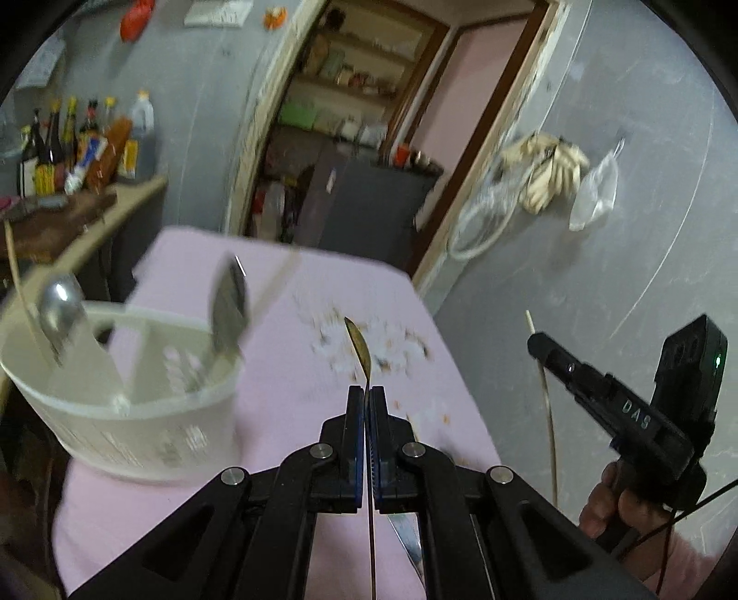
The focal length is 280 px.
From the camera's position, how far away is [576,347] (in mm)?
589

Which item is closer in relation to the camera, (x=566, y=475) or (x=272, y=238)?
(x=566, y=475)

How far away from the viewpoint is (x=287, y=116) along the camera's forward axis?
4.622 ft

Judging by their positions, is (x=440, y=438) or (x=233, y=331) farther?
(x=440, y=438)

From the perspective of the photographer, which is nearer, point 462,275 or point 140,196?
point 140,196

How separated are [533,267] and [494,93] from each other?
26.12 inches

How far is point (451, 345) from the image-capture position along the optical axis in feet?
3.489

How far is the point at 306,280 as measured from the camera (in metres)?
0.450

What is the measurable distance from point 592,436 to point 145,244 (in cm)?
137.4

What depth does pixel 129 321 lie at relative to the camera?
140 mm

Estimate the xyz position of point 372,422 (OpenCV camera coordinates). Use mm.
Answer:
(3, 37, 99)

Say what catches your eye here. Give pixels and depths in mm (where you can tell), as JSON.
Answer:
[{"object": "gold spoon", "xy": [359, 344]}, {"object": "silver spoon", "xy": [60, 300]}, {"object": "white utensil holder", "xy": [116, 416]}, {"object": "chopstick", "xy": [548, 406]}, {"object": "pink tablecloth", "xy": [286, 369], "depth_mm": 310}, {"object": "knife blade", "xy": [406, 540], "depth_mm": 201}]

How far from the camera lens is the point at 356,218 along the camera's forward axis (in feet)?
4.003

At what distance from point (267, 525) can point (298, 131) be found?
2.076 m

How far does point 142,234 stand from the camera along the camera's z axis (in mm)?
649

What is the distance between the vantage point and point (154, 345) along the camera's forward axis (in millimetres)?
150

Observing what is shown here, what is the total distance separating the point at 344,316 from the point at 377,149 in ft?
5.748

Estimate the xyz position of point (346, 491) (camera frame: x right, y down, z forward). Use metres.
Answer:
(-0.005, 0.045, 0.066)
